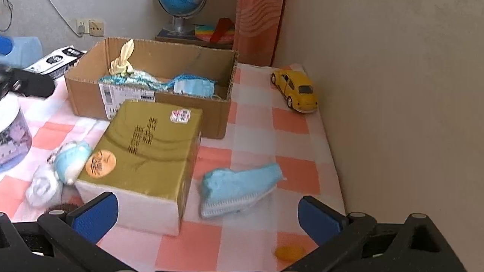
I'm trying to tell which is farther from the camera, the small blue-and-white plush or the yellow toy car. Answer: yellow toy car
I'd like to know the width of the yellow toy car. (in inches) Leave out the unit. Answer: 2.2
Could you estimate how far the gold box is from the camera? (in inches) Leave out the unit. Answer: 9.6
